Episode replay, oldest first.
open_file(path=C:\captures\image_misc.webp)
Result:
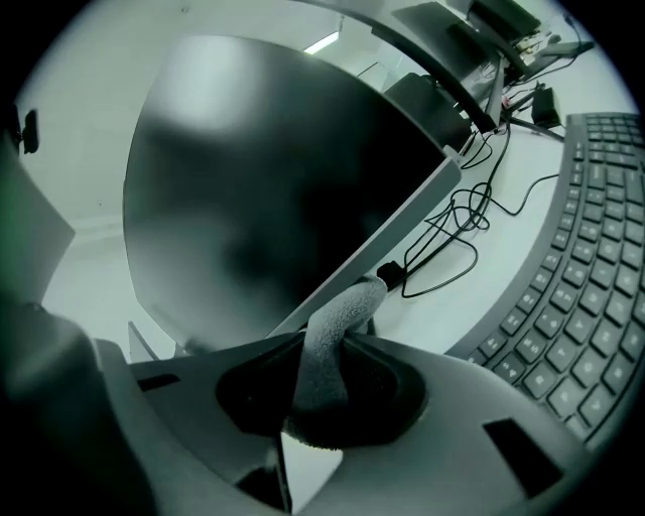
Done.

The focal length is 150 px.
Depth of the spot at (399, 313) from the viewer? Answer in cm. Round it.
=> Around 19 centimetres.
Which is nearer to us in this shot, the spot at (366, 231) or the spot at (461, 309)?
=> The spot at (366, 231).
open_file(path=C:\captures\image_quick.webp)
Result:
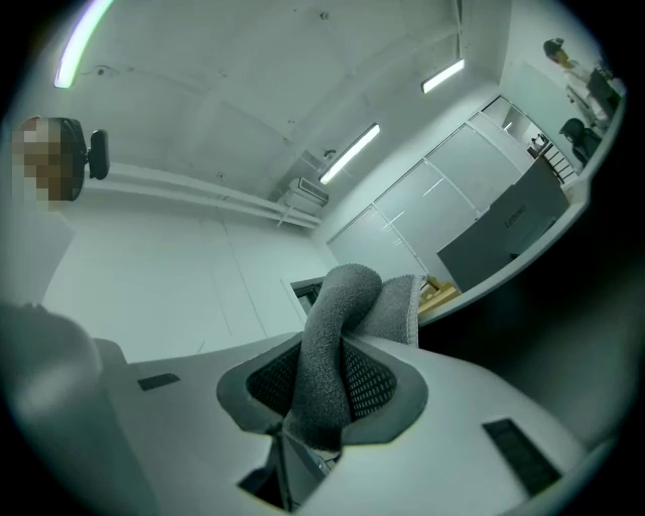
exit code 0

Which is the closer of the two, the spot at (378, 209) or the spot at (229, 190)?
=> It's the spot at (229, 190).
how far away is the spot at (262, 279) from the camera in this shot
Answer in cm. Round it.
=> It's roughly 176 centimetres from the lens.
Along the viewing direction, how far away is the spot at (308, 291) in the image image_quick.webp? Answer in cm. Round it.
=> Roughly 267 centimetres from the viewpoint.
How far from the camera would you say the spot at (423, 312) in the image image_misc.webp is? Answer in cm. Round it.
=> I'd estimate 16 centimetres.
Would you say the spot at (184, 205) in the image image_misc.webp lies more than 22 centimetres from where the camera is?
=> no
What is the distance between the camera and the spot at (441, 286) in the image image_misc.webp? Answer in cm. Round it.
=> Close to 17 centimetres.
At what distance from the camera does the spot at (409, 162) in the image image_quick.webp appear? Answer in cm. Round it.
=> About 216 centimetres.
